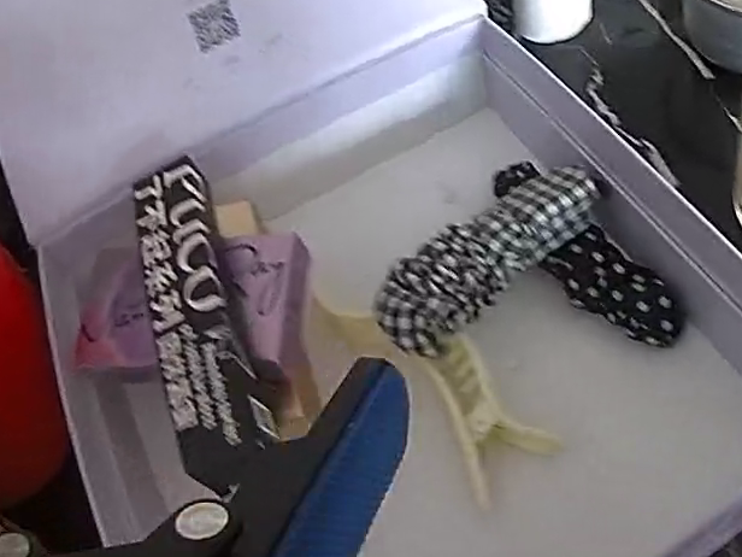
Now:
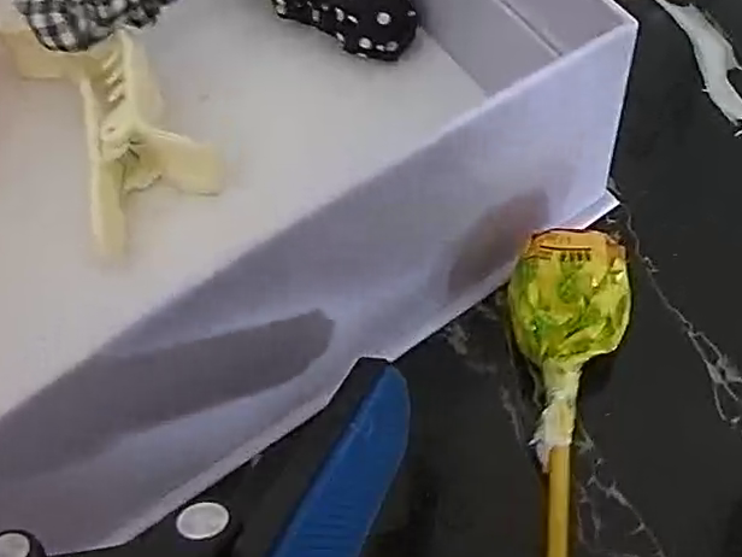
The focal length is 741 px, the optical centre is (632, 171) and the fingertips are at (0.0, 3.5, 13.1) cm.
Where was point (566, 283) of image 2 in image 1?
out of view
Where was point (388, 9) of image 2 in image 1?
[669, 317]
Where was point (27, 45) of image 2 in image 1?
[366, 331]
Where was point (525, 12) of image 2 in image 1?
out of view
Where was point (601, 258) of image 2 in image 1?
out of view
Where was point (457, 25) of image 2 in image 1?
[719, 327]
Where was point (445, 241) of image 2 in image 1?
out of view
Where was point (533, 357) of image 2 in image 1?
out of view
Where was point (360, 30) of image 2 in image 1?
[649, 333]
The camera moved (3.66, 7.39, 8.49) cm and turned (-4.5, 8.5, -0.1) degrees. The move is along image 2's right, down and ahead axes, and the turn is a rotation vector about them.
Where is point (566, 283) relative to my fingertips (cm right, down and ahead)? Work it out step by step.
Match in image 1: out of view, so can't triangulate
Estimated depth ≈ 13.8 cm
Right of the camera = (x − centre x) × depth ÷ focal length = (566 − 632) × 13.8 ÷ 741 = -1.2 cm
Down from the camera = (y − centre y) × depth ÷ focal length = (283 − 171) × 13.8 ÷ 741 = 2.1 cm
Offset = (right, down, depth) − fingertips = (-1.2, 2.1, 13.8) − (0.0, 3.5, 13.1) = (-1.2, -1.4, 0.7) cm
Between the fingers? maybe
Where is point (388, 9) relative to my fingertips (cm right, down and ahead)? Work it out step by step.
Match in image 1: (669, 317)
Lens distortion: noticeable, but triangulation still works here
With the camera's turn undone = (669, 317) rotated by (4.5, -8.5, 0.1) degrees = (559, 258)
Shift in y = 258 − 9 = 249 px
Pixels from centre = 258 − 171 = 87 px
Depth = (focal length × move down − pixels from centre × move ahead) ÷ shift = (741 × 7.39 − 87 × 8.49) ÷ 249 = (5475.99 − 738.63) ÷ 249 = 4737.36 ÷ 249 = 19.0 cm
Right of the camera ≈ -6.6 cm
Down from the camera ≈ -4.4 cm
Offset = (right, down, depth) − fingertips = (-6.6, -4.4, 19.0) − (0.0, 3.5, 13.1) = (-6.6, -7.9, 5.9) cm
Between the fingers? no
